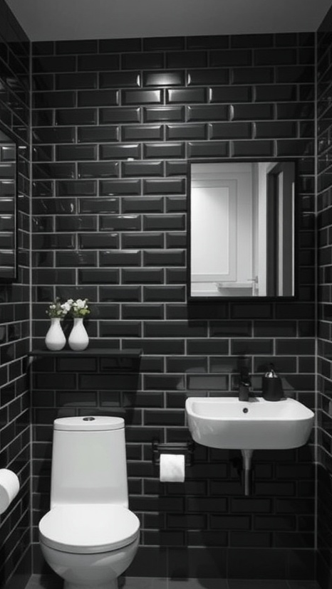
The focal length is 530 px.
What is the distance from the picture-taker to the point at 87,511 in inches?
90.6

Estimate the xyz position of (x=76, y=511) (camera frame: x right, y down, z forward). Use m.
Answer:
(-0.40, 0.97, 2.31)

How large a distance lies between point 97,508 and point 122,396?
57cm

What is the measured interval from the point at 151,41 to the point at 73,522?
2.32m

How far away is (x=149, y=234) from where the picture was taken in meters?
2.69

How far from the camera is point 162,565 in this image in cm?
263

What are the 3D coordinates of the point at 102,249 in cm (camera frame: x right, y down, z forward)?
(-33, -23, 270)

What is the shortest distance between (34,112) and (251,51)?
1151 millimetres

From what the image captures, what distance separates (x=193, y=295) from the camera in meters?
2.65

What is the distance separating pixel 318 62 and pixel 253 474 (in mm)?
2075

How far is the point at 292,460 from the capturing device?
266 centimetres

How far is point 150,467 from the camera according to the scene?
8.75ft

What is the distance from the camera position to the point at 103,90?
8.87 feet

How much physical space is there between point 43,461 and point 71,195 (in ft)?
4.56

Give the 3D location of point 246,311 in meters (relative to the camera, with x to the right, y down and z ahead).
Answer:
(0.41, 0.09, 2.68)

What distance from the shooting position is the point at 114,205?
2.69m

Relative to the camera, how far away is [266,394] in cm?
255

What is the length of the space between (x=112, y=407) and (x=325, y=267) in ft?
4.15
